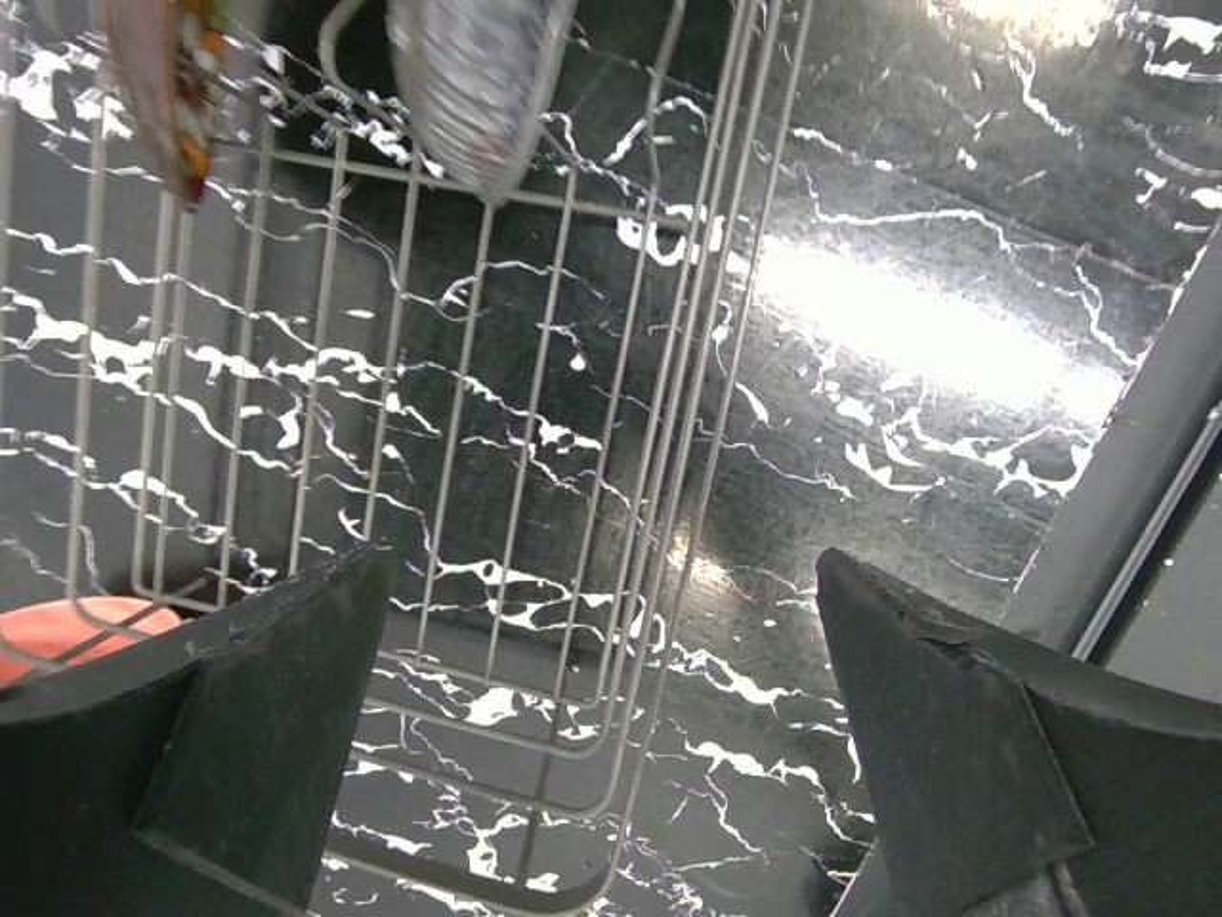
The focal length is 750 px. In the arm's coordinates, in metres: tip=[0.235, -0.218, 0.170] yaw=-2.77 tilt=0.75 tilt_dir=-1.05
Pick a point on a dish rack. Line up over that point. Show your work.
Dish rack: at (596, 663)
Spot straight below the gripper: (663, 466)
Gap right in the image ≈ -0.027 m
Gap up in the image ≈ -0.087 m
Image right, in the arm's axes = (cos(yaw), sin(yaw)) = (cos(-2.77), sin(-2.77)) = (-0.932, -0.363)
Image up, in the arm's axes = (-sin(yaw), cos(yaw)) = (0.363, -0.932)
Move = gap right * image right + gap up * image up = -0.027 * (-0.932, -0.363) + (-0.087) * (0.363, -0.932) = (-0.006, 0.091) m
New position = tip + move = (0.235, -0.218) + (-0.006, 0.091) = (0.229, -0.127) m
Distance to move = sqrt((-0.006)^2 + 0.091^2) = 0.091 m
Already lined up (within 0.02 m)? 0.091 >= 0.02, so no
